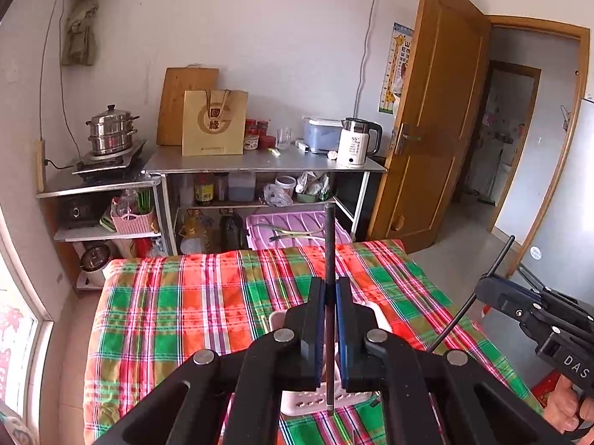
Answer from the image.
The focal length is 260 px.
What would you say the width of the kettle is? The breadth of the kettle is about 8.6 inches.
